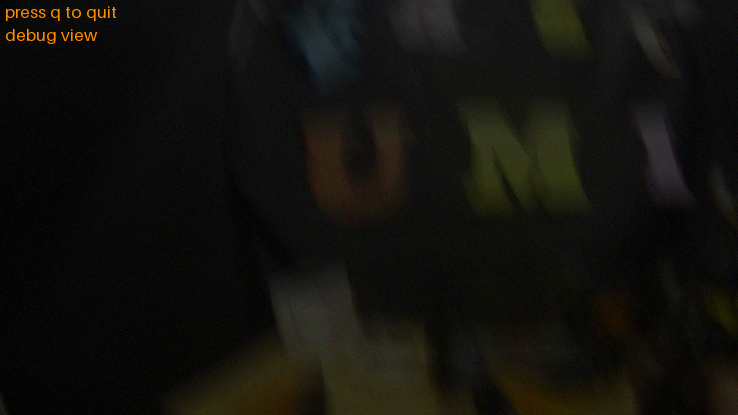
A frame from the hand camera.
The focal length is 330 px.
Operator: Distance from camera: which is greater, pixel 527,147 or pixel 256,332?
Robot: pixel 256,332
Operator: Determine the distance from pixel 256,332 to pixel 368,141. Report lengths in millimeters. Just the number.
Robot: 749
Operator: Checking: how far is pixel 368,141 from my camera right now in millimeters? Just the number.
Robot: 870
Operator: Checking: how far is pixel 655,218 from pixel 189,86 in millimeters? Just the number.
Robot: 1385
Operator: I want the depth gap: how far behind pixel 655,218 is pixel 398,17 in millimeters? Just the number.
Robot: 262
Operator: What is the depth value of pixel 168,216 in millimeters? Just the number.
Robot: 710
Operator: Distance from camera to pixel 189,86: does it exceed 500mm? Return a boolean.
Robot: True
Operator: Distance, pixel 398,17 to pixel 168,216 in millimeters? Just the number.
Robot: 957
